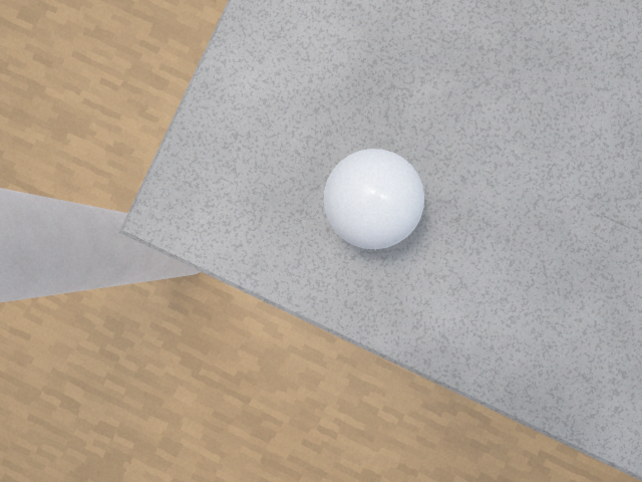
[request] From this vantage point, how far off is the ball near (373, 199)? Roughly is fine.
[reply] I'd estimate 7 in.
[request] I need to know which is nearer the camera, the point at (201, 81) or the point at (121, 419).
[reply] It looks like the point at (201, 81) is nearer.
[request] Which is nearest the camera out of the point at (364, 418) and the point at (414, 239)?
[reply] The point at (414, 239) is nearer.
